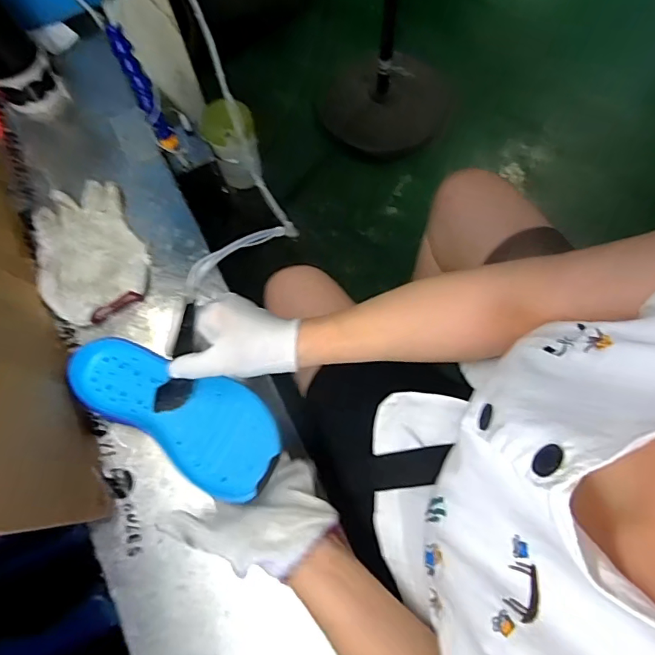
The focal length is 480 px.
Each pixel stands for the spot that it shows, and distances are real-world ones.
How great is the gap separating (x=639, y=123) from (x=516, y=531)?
1740 mm

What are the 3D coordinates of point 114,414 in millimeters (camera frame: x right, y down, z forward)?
(-237, 98, 532)

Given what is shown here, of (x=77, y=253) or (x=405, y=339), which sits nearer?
(x=405, y=339)

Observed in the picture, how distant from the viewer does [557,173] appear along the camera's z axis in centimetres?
143.9

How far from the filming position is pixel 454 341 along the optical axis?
1.378 ft

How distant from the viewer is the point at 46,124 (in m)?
0.715

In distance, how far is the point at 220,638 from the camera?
19.76 inches

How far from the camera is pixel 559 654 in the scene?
0.690 feet

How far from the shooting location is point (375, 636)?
1.223ft

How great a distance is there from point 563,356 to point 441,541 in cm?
14.2

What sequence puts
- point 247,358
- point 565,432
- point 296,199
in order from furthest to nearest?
point 296,199 → point 247,358 → point 565,432

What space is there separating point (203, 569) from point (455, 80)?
5.093 ft

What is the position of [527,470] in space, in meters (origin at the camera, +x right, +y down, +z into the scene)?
(0.101, 0.072, 0.240)

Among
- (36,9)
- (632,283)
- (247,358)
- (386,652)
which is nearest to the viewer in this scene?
(632,283)

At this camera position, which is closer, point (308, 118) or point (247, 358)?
point (247, 358)

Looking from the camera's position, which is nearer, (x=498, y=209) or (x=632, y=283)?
(x=632, y=283)

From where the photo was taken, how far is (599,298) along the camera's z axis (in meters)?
0.320

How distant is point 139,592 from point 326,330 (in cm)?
35.8

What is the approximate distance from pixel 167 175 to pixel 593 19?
1878 mm

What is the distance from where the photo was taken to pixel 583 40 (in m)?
1.843

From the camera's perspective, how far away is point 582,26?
1802mm

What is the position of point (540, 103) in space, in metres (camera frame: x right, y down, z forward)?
(0.679, -0.713, 1.522)

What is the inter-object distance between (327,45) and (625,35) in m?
1.097
